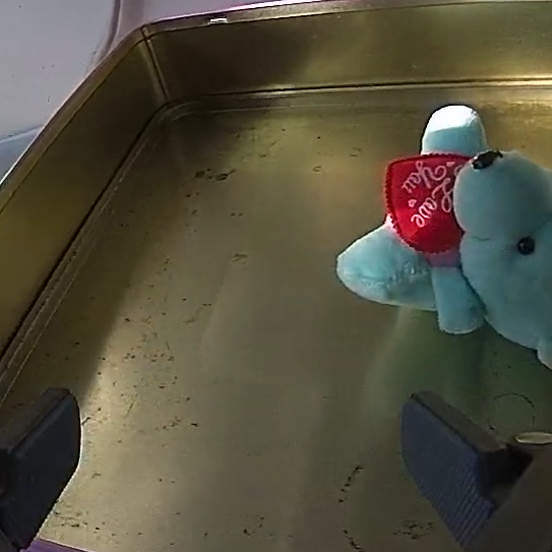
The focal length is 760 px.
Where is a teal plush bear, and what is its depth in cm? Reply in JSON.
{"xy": [548, 266], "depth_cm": 24.0}
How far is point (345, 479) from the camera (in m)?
0.255
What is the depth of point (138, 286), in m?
0.356
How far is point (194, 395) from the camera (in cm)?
29.9
